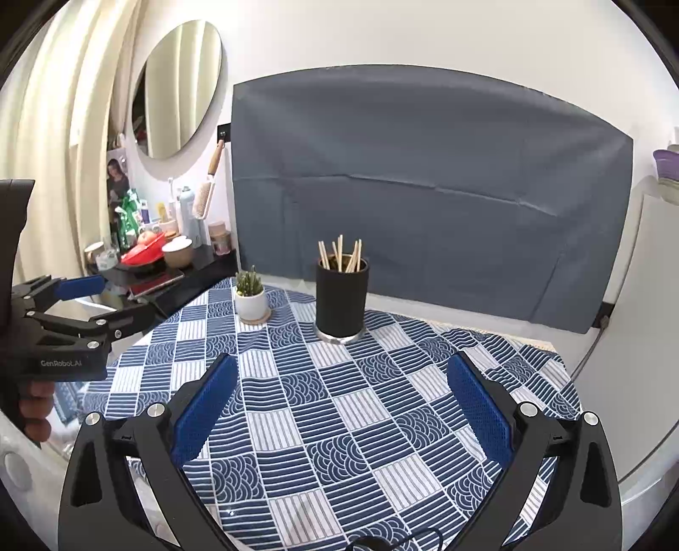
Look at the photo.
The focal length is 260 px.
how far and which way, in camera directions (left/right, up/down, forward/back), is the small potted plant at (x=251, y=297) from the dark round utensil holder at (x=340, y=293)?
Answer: 194 mm to the left / 12 mm down / 57 mm forward.
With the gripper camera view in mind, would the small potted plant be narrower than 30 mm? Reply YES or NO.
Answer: NO.
